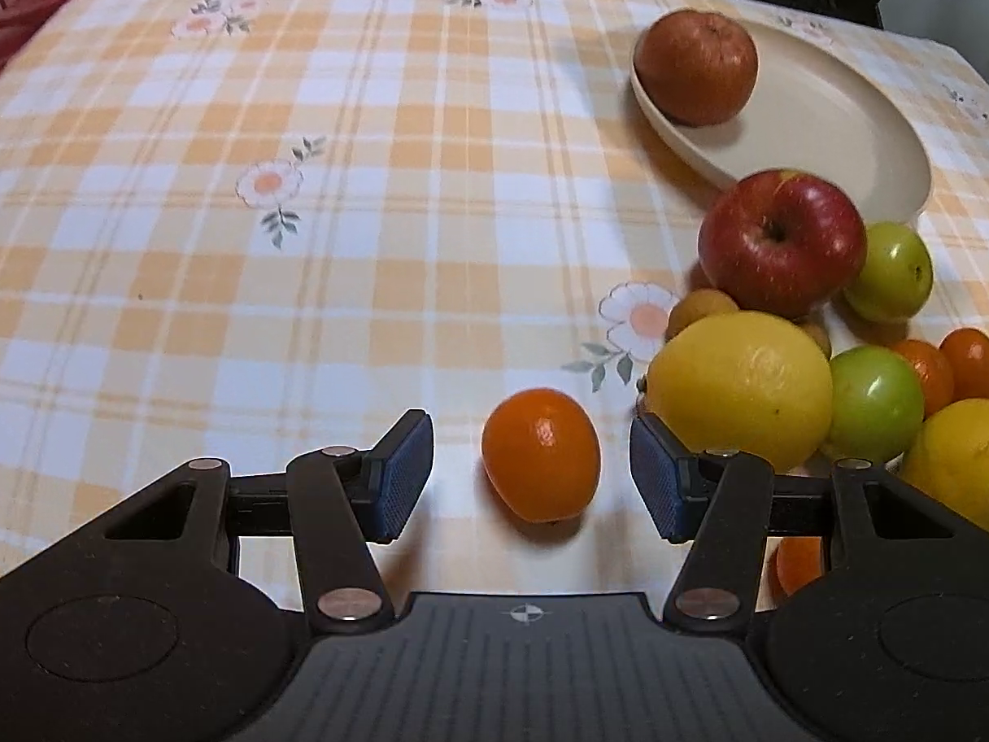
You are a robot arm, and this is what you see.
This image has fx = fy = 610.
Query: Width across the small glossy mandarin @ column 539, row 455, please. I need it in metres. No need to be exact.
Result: ~0.03 metres.
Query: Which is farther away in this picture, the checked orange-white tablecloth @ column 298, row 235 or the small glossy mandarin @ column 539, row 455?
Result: The checked orange-white tablecloth.
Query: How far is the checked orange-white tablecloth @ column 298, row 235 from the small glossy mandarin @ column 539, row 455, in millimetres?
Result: ~142 millimetres.
